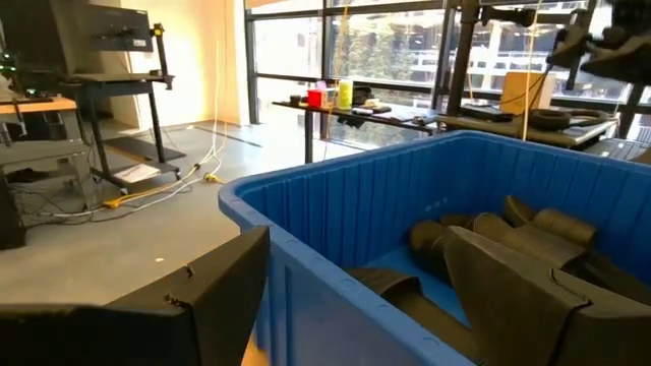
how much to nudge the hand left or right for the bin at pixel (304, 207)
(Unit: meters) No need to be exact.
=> I need to move sideways to line up with the bin at pixel (304, 207), and the move is 0.04 m to the left.
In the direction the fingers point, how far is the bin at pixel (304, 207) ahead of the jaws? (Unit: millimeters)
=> The approach-axis offset between the TCP and the bin at pixel (304, 207) is 302 mm.
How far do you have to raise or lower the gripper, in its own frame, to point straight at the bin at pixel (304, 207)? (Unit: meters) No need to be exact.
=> The up/down offset of the bin at pixel (304, 207) from the tool axis, in the gripper's frame, is 0.12 m down.
